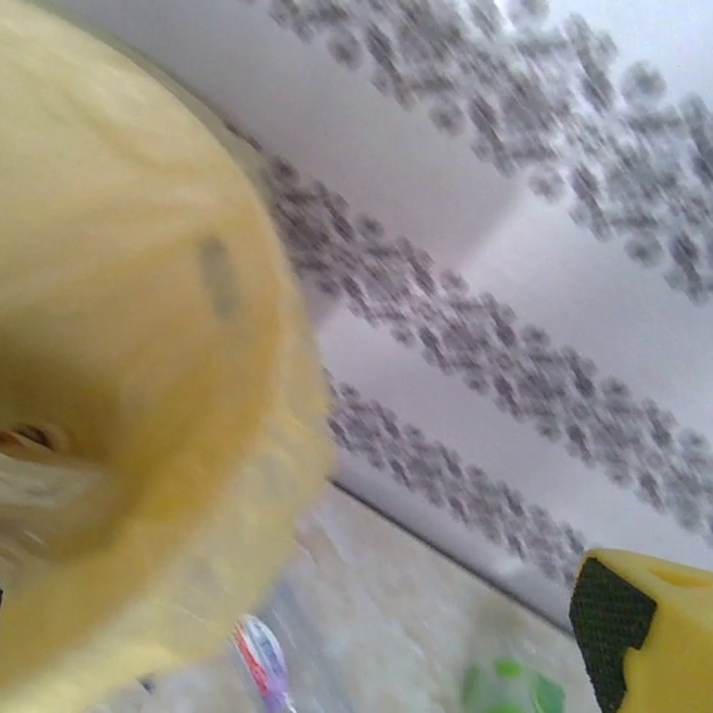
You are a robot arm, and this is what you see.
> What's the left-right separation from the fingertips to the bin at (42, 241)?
0.118 m to the left
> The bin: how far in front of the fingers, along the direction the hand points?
0.212 m
